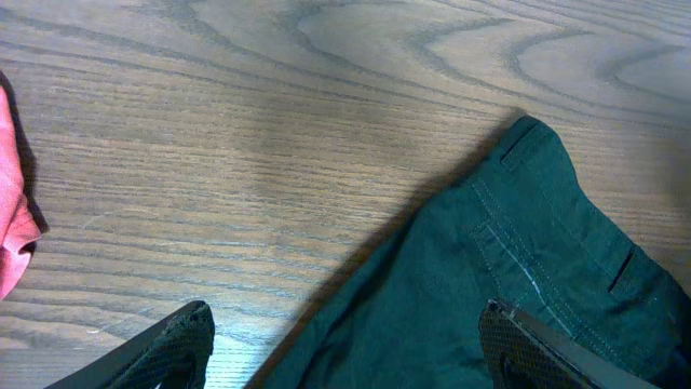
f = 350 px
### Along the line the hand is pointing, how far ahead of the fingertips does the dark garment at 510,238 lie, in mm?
About 171 millimetres

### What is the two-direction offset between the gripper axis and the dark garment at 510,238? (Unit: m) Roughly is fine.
Right by 0.13 metres / down by 0.09 metres

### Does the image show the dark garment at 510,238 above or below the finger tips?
Above

